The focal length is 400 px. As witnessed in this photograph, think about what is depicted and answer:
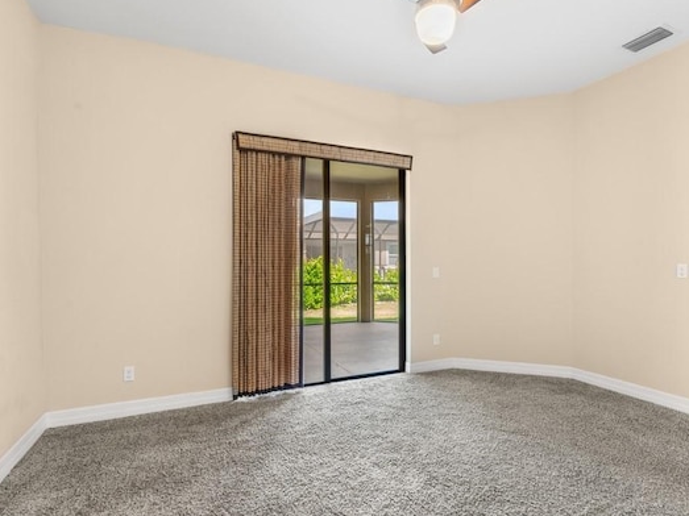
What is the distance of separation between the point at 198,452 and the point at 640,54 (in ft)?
15.8

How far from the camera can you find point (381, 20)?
304 centimetres

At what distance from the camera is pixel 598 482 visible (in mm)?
2172

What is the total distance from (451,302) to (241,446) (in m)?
2.82

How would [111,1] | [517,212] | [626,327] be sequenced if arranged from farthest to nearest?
[517,212] > [626,327] > [111,1]

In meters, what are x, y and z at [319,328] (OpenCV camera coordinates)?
(-0.37, 1.10, 6.28)

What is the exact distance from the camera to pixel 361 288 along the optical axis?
5.15m

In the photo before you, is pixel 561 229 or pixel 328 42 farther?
pixel 561 229

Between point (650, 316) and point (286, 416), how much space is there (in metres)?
3.36

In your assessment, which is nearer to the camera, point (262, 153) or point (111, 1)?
point (111, 1)

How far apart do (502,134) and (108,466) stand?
15.3 feet

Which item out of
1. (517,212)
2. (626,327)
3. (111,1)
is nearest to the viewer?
(111,1)

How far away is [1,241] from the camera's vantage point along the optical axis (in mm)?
2513

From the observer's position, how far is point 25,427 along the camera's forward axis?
2.80m

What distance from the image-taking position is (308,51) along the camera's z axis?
11.6 feet

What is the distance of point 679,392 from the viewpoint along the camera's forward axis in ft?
10.7

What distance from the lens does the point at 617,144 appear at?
3777 mm

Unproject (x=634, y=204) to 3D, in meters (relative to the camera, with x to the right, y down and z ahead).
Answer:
(2.75, -0.51, 3.64)

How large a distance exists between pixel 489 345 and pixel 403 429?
201 cm

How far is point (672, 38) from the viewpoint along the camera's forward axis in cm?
316

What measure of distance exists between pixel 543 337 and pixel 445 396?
1.48 metres

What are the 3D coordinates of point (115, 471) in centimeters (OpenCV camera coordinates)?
(-135, 127, 246)

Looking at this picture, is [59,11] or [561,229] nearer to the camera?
[59,11]
